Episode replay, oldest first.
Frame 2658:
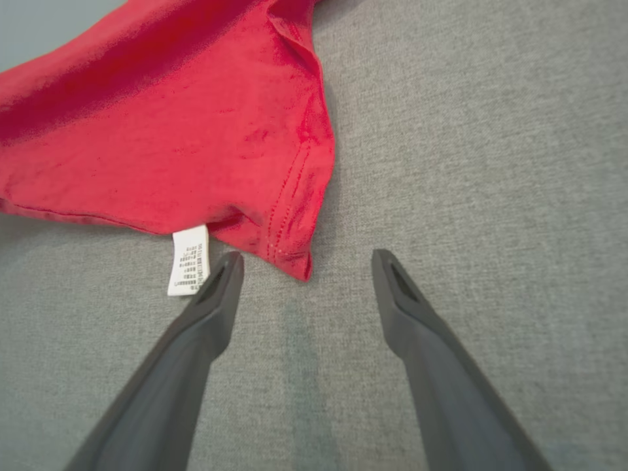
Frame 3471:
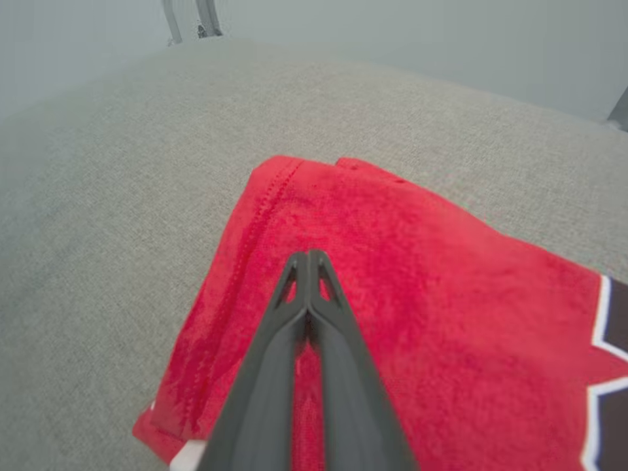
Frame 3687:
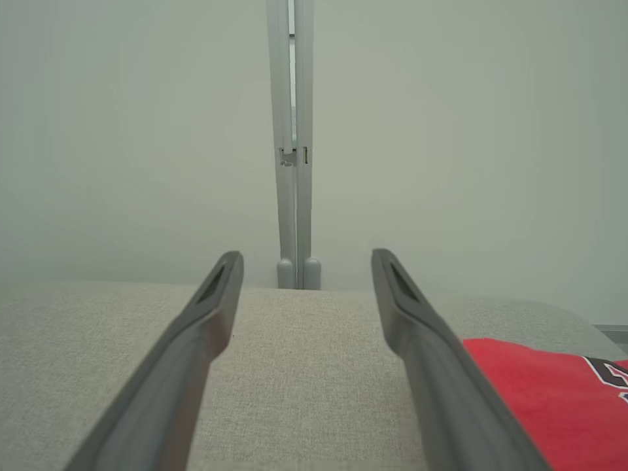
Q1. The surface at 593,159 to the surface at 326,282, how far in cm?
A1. about 48.3 centimeters

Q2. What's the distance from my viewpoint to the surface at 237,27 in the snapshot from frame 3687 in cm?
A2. about 44.5 centimeters

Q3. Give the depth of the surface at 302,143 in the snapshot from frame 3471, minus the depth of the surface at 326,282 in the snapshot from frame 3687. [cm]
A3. -38.4 centimeters

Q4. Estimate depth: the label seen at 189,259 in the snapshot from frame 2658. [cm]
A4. about 15.5 centimeters

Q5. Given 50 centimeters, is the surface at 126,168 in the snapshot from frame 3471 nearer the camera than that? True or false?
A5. true

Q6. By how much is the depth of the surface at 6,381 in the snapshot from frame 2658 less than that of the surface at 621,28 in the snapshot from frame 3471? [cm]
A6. 17.5 centimeters

